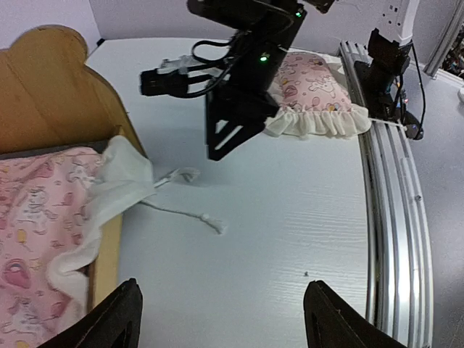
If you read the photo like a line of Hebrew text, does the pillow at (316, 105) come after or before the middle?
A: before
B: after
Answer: A
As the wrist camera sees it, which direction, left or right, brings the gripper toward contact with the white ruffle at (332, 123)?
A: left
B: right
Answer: B
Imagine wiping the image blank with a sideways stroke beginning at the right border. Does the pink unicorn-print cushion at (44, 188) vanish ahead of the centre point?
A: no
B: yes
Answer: A
